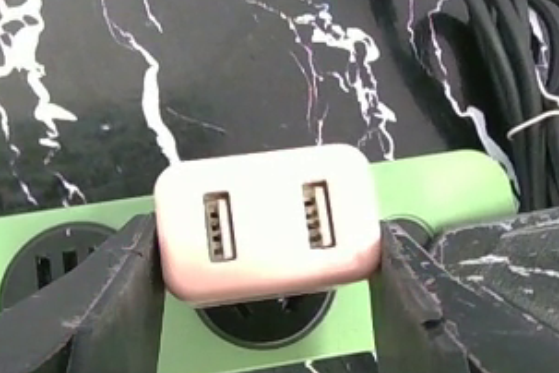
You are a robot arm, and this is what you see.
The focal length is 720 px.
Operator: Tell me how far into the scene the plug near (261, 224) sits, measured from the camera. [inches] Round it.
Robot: ~5 in.
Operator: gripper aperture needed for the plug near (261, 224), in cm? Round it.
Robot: ~3 cm.
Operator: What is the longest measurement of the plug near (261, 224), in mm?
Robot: ~40 mm.
